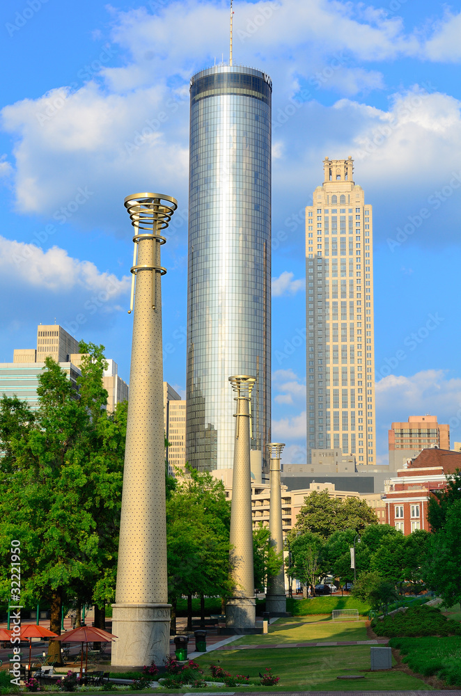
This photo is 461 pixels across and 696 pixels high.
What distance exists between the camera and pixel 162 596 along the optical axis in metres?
31.8

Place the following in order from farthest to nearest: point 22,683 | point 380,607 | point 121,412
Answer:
1. point 380,607
2. point 121,412
3. point 22,683

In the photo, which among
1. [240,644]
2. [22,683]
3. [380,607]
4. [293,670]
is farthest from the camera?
[380,607]

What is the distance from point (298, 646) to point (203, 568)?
11119 mm

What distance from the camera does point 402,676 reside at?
93.3 feet

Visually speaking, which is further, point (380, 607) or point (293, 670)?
point (380, 607)

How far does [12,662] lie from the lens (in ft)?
115

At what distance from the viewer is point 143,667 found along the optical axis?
29.7 m

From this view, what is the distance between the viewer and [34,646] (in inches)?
2050

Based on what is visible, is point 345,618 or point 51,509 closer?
point 51,509

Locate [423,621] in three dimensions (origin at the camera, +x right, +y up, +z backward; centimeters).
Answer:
(1130, -1605, -4778)

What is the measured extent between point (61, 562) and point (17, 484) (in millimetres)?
4215

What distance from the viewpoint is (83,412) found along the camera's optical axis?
3938 centimetres

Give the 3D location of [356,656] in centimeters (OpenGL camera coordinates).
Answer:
(575, -1412, -3722)

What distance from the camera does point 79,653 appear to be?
142 feet

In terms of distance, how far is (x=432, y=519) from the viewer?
76.7 metres

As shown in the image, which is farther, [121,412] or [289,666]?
[121,412]

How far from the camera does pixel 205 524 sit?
6425cm

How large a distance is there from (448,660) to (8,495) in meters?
20.8

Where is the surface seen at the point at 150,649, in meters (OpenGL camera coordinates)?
(-3.00, -11.36, -30.64)

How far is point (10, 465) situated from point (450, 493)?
1647 inches

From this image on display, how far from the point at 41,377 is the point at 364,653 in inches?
807

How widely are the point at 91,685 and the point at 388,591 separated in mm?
40089
